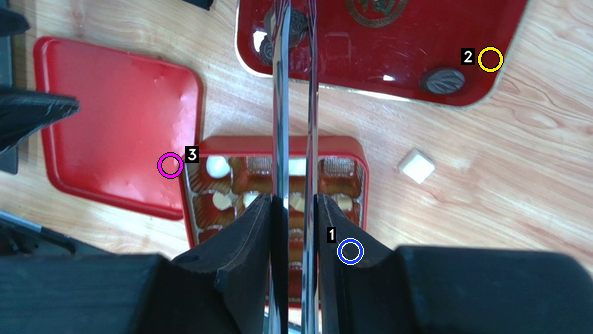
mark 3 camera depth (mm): 352
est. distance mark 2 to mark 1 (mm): 277
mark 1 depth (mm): 76
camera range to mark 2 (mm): 267
